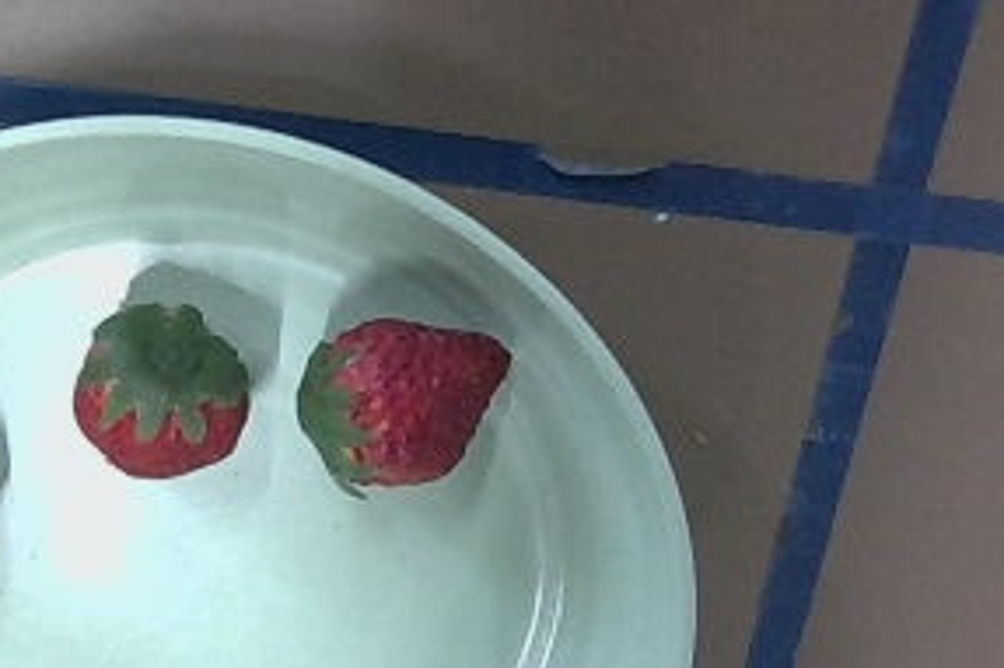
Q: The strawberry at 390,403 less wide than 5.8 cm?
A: Yes
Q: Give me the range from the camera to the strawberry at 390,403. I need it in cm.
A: 28.2
